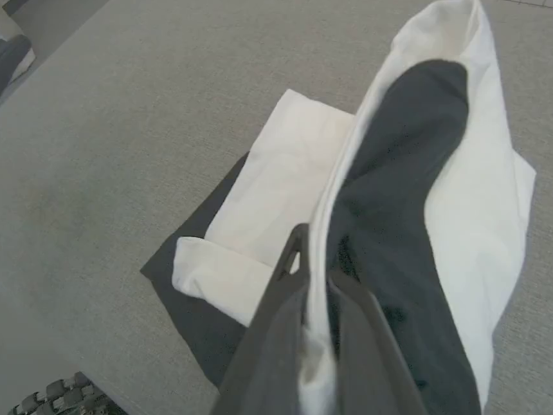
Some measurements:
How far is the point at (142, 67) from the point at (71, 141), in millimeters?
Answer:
approximately 114mm
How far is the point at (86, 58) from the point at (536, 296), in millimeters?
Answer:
approximately 535mm
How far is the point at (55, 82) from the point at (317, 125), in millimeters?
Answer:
approximately 370mm
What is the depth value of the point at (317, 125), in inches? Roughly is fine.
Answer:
approximately 10in
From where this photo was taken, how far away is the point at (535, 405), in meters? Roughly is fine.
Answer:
approximately 0.15m
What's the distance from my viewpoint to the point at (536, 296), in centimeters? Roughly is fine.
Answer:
approximately 17cm
